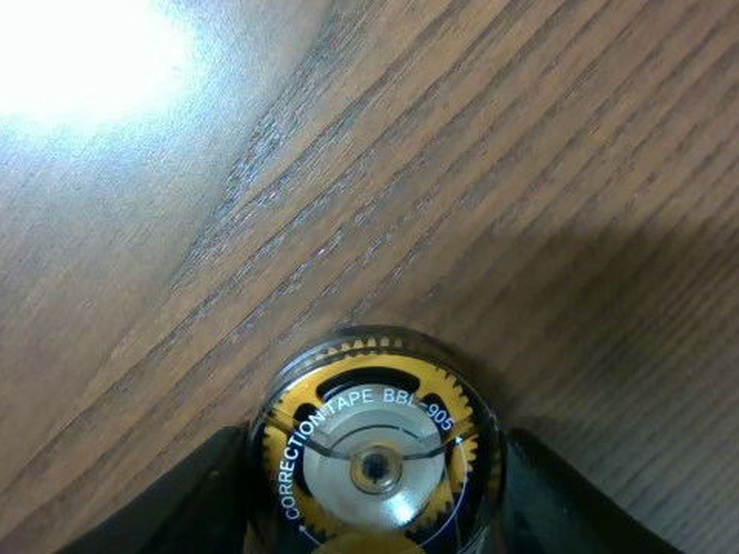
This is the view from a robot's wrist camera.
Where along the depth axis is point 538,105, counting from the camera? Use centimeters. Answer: roughly 9.4 cm
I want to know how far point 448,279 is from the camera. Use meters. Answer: roughly 0.098 m
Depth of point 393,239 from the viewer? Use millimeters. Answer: roughly 96 mm
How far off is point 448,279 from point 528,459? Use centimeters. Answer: roughly 3.6 cm
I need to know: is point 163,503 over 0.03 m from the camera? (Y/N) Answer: Y
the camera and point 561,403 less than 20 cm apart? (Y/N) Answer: Y
